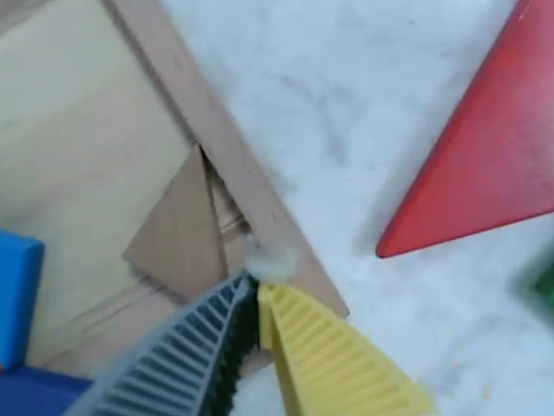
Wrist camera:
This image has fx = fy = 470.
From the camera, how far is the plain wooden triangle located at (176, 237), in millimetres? 127 mm
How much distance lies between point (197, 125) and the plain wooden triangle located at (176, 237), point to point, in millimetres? 31 mm
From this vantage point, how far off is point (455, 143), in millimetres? 121 mm
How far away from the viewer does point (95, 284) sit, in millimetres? 134 mm
